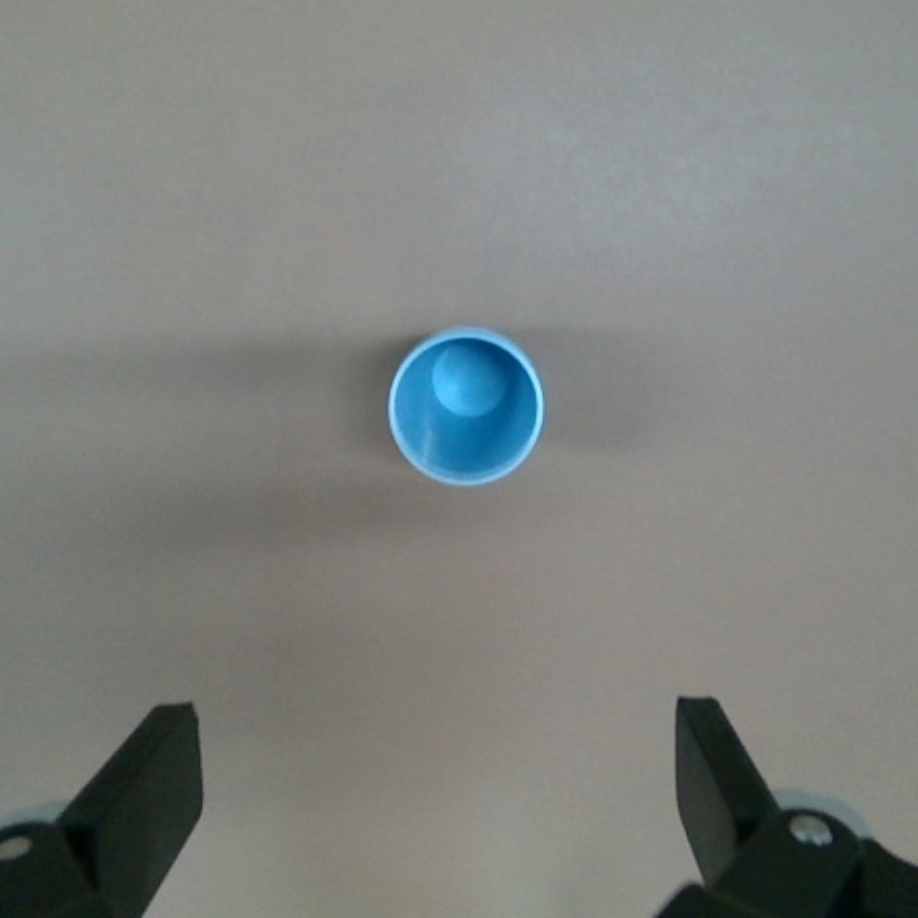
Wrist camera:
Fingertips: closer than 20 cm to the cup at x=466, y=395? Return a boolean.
false

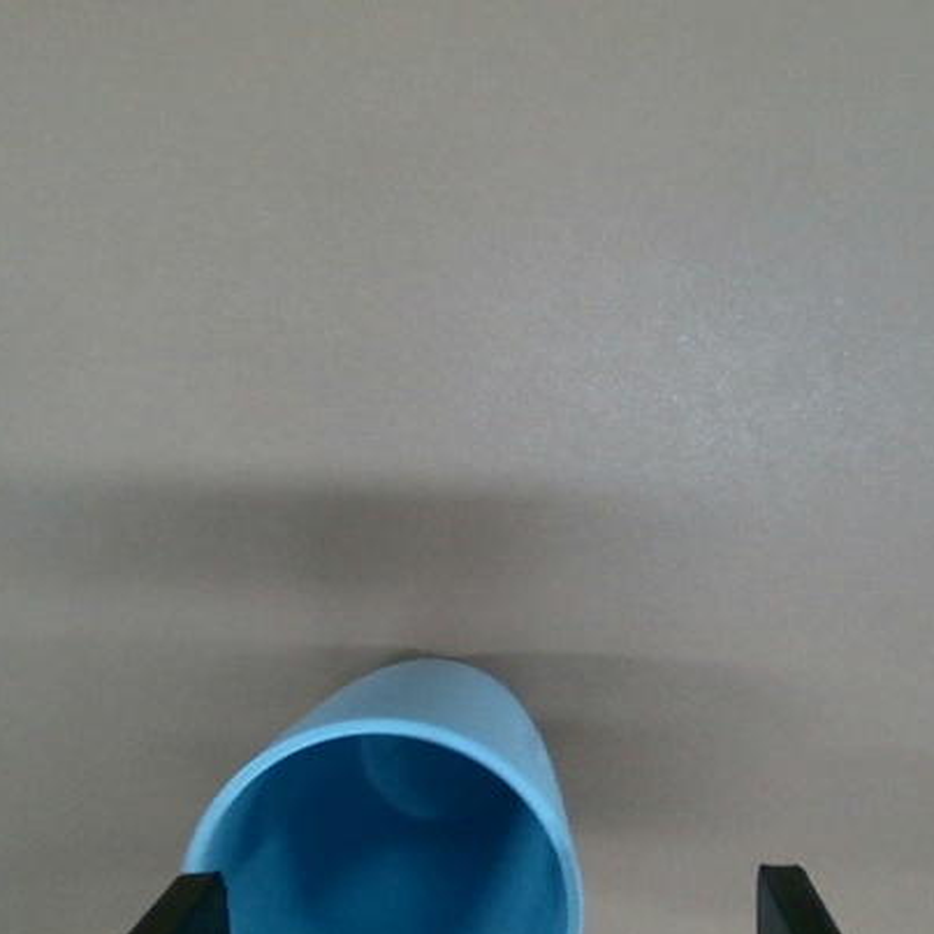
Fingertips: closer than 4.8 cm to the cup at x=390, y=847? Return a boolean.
false

